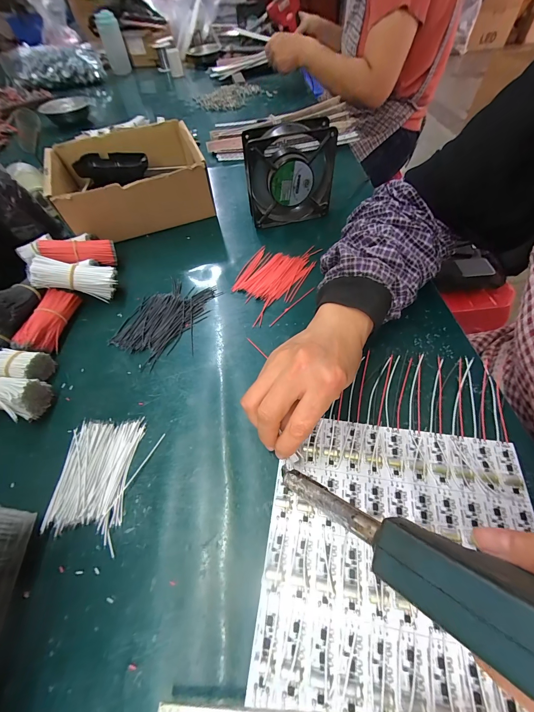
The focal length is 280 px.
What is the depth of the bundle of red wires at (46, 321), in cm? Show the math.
Endpoints: (61, 289), (32, 350)
Actual span: about 8.1 cm
Span in the image = sqrt((61 - 32)^2 + (350 - 289)^2) = 68 px
Depth = focal length * actual span / span in the image = 280 * 8.1 / 68 = 33.4 cm
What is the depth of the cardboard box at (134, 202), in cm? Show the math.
Endpoints: (49, 201), (206, 163)
Actual span: about 26.3 cm
Span in the image = sqrt((206 - 49)^2 + (201 - 163)^2) = 162 px
Depth = focal length * actual span / span in the image = 280 * 26.3 / 162 = 45.5 cm
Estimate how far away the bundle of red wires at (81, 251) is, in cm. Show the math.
Endpoints: (36, 248), (116, 253)
Actual span: about 10.8 cm
Span in the image = sqrt((116 - 36)^2 + (253 - 248)^2) = 80 px
Depth = focal length * actual span / span in the image = 280 * 10.8 / 80 = 37.8 cm
